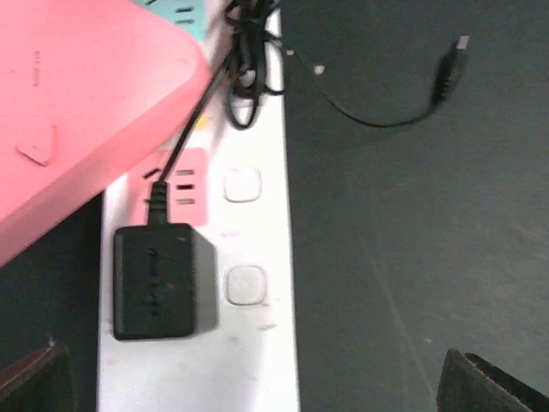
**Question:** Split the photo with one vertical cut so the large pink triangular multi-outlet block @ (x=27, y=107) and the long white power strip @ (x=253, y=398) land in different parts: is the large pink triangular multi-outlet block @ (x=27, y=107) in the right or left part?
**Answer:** left

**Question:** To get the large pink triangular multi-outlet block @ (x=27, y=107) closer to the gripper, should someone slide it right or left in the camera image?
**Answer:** right

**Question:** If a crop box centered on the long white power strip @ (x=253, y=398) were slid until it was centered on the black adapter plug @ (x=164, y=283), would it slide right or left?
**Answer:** left

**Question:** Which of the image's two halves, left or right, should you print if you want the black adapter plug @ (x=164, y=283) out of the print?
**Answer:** right

